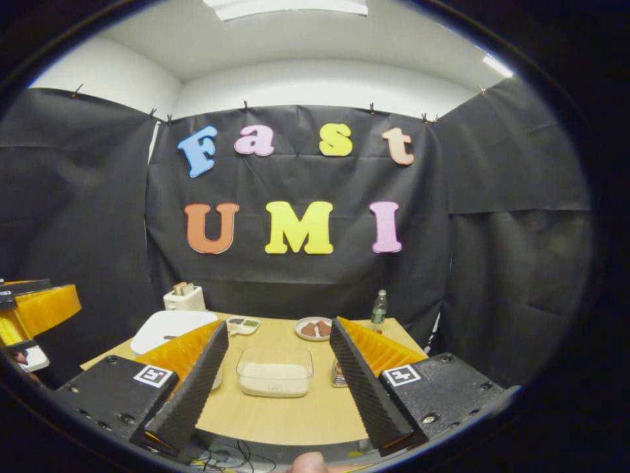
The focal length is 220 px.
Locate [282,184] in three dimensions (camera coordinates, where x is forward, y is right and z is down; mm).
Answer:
(1130, -173, -326)

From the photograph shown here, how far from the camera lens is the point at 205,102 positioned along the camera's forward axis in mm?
1077

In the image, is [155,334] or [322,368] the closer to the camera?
[155,334]

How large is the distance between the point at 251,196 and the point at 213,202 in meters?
0.23

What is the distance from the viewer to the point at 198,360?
78mm

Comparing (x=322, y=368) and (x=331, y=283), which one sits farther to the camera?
(x=331, y=283)

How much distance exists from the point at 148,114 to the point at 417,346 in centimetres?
205.2

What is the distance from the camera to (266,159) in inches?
44.21

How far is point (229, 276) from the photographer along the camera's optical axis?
1072mm

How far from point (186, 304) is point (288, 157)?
3.350ft

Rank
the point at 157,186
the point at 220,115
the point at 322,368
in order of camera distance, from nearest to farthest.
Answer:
the point at 322,368, the point at 157,186, the point at 220,115

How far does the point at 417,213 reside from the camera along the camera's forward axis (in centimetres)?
116.3

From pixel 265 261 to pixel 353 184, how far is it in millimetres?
691

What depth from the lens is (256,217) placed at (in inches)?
43.70

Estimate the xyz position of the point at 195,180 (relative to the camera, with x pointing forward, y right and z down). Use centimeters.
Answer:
(104.1, -68.0, -38.1)

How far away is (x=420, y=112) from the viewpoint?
1.26 metres

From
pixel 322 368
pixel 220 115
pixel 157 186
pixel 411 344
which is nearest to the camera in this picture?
pixel 322 368

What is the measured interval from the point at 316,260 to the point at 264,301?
0.39 metres

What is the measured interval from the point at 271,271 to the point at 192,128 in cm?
113.4

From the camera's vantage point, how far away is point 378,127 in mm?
1198

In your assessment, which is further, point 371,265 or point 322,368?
point 371,265

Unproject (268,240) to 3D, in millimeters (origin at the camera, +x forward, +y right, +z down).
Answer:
(1113, -251, 22)

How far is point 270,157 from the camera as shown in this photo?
112.5 centimetres
